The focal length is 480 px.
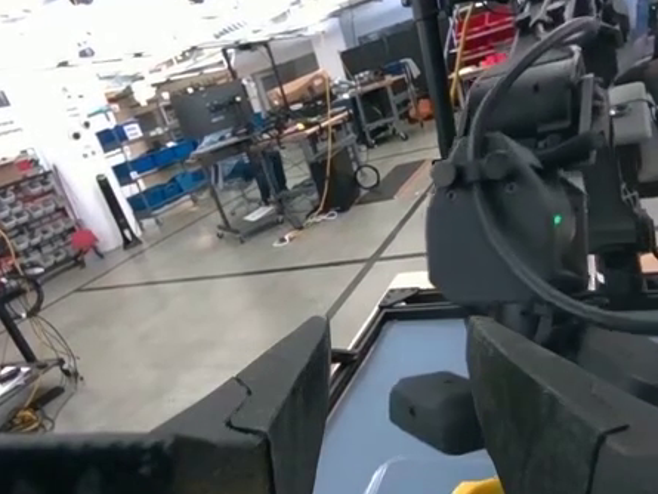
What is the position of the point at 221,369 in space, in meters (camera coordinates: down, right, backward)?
(0.669, -0.587, -2.647)

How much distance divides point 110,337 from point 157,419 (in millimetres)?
1451

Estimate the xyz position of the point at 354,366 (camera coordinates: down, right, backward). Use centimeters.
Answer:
(17.8, 3.8, -71.2)

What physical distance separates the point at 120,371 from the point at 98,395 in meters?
0.216

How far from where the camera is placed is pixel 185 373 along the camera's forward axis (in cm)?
272.2

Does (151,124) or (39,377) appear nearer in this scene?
(39,377)

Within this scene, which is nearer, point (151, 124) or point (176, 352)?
point (176, 352)

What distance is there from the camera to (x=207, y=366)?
107.61 inches

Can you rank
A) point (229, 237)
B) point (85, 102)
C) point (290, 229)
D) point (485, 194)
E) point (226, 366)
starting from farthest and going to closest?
point (85, 102) → point (229, 237) → point (290, 229) → point (226, 366) → point (485, 194)

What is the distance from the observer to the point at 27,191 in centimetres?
566.7

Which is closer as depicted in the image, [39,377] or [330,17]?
[39,377]

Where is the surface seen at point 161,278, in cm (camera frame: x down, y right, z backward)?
(30.1, -156.3, -458.6)

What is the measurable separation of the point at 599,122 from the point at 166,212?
6.804m

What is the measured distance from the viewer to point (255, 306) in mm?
3290

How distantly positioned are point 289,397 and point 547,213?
0.163 metres

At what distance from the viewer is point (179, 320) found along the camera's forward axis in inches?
136.93

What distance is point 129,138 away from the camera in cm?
598.8

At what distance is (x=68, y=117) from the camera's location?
5.697 m

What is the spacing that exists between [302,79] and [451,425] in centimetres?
569.8

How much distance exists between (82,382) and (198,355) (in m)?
0.806

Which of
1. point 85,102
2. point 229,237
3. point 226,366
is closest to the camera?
point 226,366

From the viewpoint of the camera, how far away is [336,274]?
3372 millimetres

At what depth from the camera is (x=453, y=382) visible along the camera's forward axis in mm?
252
